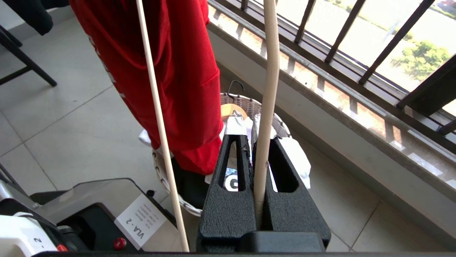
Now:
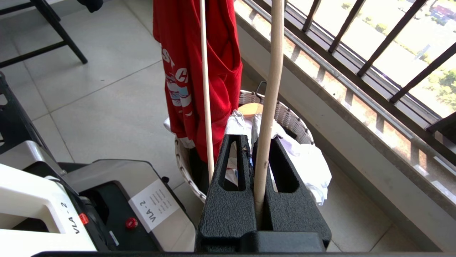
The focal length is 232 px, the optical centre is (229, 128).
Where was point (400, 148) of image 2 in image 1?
[375, 127]
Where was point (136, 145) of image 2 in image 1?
[119, 162]
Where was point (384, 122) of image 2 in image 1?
[357, 104]
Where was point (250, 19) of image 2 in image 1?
[216, 19]
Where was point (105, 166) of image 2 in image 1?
[86, 189]
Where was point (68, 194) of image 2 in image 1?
[43, 227]
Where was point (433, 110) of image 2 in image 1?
[400, 86]
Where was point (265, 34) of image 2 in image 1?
[232, 33]
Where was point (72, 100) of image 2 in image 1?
[46, 126]
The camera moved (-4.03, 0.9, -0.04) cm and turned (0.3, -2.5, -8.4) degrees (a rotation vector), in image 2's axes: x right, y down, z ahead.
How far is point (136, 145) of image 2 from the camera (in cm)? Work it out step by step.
Match in image 1: (119, 162)
Lens distortion: small
With the camera's turn undone = (119, 162) rotated by (-0.3, 2.5, 8.4) degrees = (127, 147)
Disparity in x = 127 - 136 = -9 px, too small to triangulate
Estimated depth ~ 98.3 cm
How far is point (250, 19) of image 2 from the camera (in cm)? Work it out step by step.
Match in image 1: (216, 19)
Lens distortion: small
With the camera's turn undone = (216, 19) rotated by (-0.3, 2.5, 8.4) degrees = (242, 20)
Disparity in x = 242 - 250 = -8 px, too small to triangulate
Estimated depth ~ 97.6 cm
